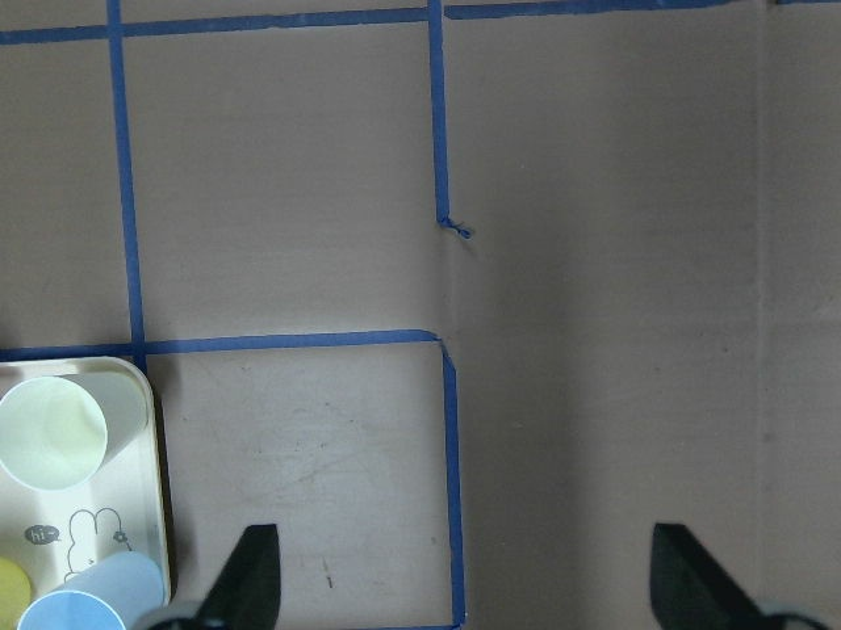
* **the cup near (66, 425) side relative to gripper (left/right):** left
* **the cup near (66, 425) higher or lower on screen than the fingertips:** higher
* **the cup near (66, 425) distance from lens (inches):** 18.8
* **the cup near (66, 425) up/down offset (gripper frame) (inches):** down 2.5
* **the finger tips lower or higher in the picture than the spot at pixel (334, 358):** lower
